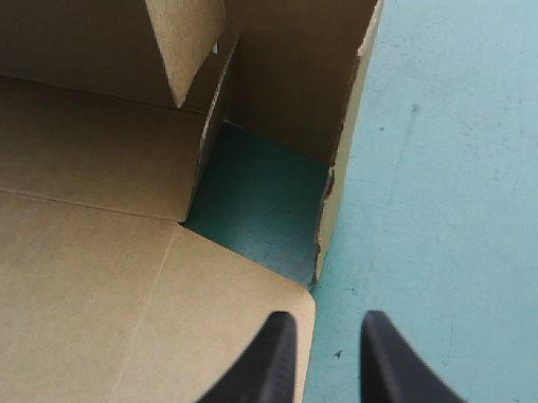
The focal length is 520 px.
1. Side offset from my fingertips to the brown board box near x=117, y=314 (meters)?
0.118 m to the left
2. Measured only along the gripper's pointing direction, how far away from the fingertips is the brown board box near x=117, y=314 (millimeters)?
About 157 mm
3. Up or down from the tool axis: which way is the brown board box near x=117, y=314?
Down
